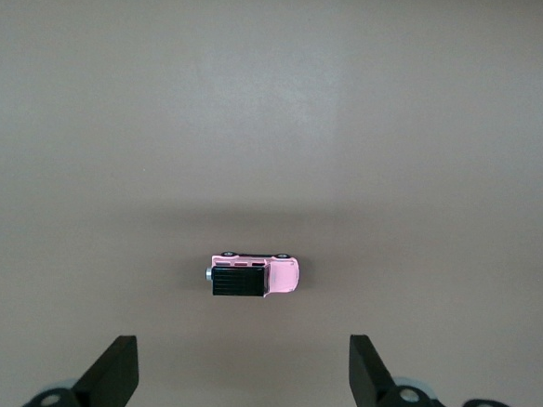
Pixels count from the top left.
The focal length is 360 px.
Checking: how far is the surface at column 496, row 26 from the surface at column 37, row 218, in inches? Roughly 28 inches in a straight line.
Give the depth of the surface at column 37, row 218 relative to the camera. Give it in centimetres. Roughly 52 centimetres from the viewpoint.
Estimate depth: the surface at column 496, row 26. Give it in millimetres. The depth is 490 millimetres.
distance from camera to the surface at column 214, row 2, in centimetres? 48 centimetres.
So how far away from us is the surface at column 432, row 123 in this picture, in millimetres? That's 509 millimetres.
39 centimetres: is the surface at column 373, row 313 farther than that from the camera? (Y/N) Y.
